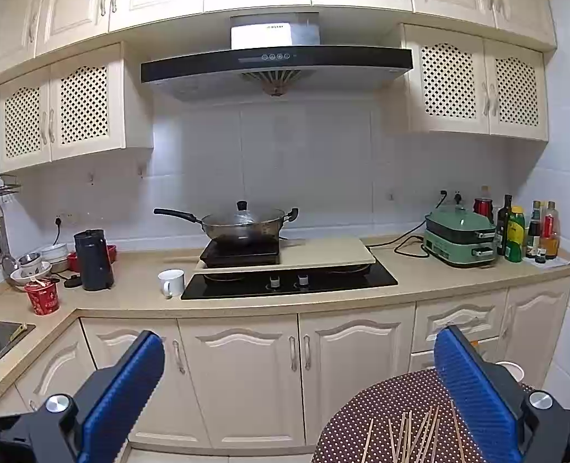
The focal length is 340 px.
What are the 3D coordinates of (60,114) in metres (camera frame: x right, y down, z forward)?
(-0.939, -0.487, 1.133)

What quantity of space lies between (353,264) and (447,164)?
0.788m

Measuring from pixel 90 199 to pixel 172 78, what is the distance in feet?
2.998

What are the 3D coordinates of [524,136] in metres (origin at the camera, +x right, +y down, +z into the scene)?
(1.040, -0.422, 1.178)

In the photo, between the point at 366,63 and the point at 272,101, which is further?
the point at 272,101

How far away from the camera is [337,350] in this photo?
3.607 ft

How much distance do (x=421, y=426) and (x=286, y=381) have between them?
625 mm

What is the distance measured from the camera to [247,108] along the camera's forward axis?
1.457 metres

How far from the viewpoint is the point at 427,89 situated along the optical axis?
1140 millimetres

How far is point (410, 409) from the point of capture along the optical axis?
0.643m

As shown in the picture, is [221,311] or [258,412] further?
[258,412]

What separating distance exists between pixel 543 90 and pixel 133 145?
5.937ft

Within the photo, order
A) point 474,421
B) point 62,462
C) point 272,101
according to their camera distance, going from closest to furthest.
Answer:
point 62,462 → point 474,421 → point 272,101

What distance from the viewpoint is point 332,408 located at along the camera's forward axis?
3.825 ft

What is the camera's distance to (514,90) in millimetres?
1132

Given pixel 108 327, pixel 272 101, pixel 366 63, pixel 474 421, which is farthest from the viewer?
pixel 272 101

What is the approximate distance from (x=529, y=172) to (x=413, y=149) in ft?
2.051

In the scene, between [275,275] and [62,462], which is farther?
[275,275]

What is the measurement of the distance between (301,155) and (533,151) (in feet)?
3.762

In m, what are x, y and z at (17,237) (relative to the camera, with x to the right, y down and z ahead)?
(-1.348, 0.024, 1.322)

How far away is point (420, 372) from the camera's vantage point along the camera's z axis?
0.765m

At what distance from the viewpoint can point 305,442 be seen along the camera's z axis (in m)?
1.213

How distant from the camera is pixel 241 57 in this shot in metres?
0.947
